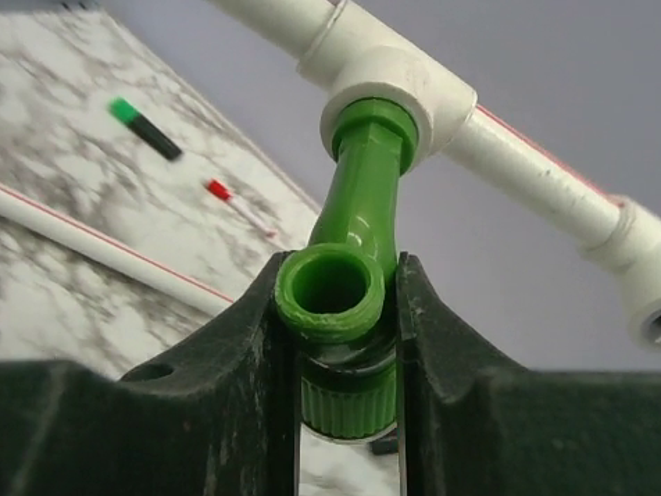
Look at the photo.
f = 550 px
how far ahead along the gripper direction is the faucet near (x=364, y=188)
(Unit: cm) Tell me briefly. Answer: 1 cm.
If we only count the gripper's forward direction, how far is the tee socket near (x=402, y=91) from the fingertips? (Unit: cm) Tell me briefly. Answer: I'd say 5 cm.
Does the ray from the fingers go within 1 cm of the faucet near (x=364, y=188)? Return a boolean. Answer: False
